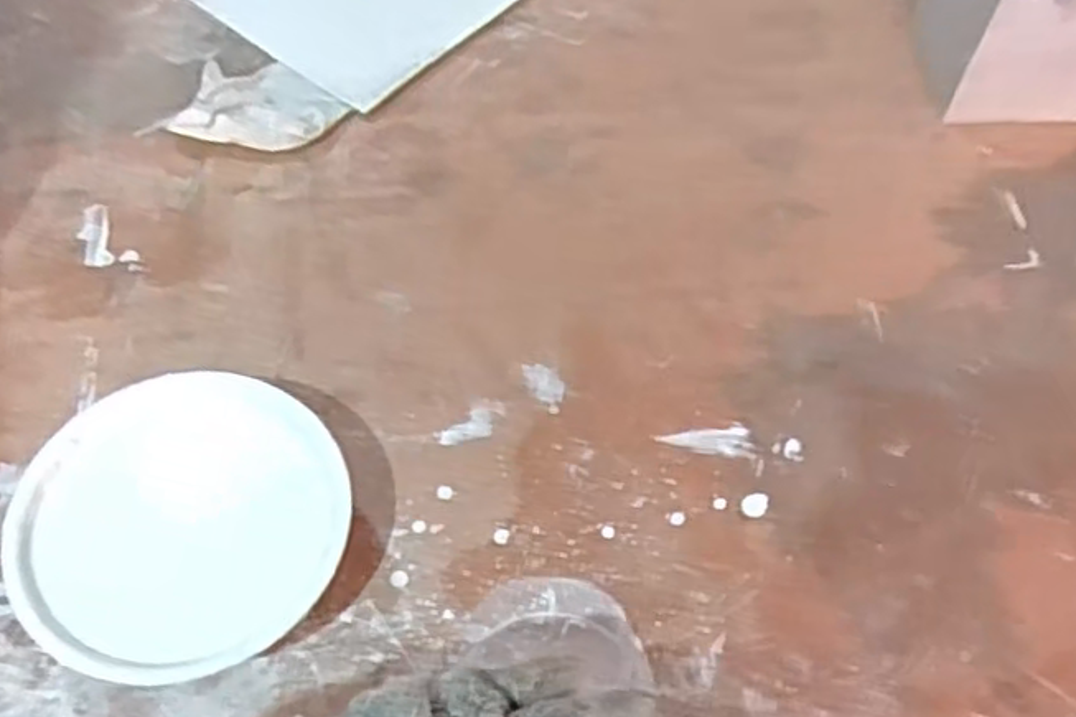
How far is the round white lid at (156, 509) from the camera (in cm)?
52.3
